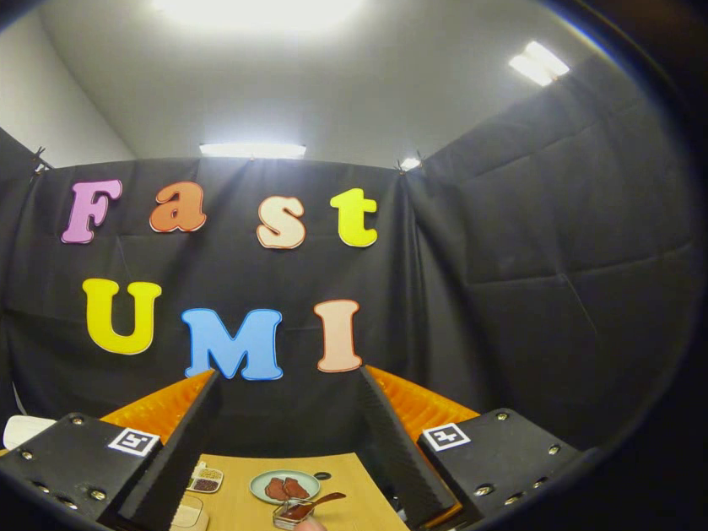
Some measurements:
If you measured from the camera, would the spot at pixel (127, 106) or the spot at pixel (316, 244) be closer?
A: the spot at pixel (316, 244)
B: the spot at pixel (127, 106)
A: the spot at pixel (316, 244)
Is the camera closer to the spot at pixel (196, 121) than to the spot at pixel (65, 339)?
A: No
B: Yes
A: No
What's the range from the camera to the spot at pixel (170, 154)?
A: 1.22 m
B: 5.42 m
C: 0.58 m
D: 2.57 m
D: 2.57 m
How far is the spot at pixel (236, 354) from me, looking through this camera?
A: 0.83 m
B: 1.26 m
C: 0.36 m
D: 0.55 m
A: 0.83 m
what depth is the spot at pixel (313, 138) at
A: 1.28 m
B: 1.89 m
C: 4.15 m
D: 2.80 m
D: 2.80 m
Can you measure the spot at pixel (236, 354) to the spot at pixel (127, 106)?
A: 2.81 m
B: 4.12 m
A: 2.81 m
